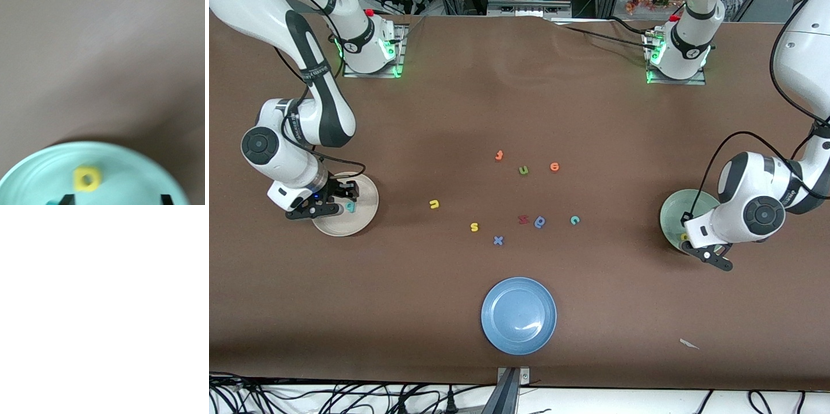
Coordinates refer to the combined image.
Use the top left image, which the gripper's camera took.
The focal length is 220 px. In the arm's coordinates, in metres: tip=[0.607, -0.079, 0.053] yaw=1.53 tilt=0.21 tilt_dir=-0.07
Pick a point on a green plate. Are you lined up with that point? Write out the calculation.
Green plate: at (15, 181)
Where the gripper would land: (120, 171)
Error right in the picture ≈ -0.098 m
Error up in the picture ≈ -0.005 m
Picture right, in the arm's axes = (cos(yaw), sin(yaw)) = (cos(1.53), sin(1.53)) = (0.041, 0.999)
Picture up, in the arm's axes = (-sin(yaw), cos(yaw)) = (-0.999, 0.041)
Move = error right * picture right + error up * picture up = -0.098 * (0.041, 0.999) + (-0.005) * (-0.999, 0.041) = (0.001, -0.098) m
Target = tip + move = (0.607, -0.079) + (0.001, -0.098) = (0.608, -0.177) m
Distance to move = sqrt(0.001^2 + (-0.098)^2) = 0.098 m
Lined up (within 0.02 m)? 0.098 >= 0.02, so no
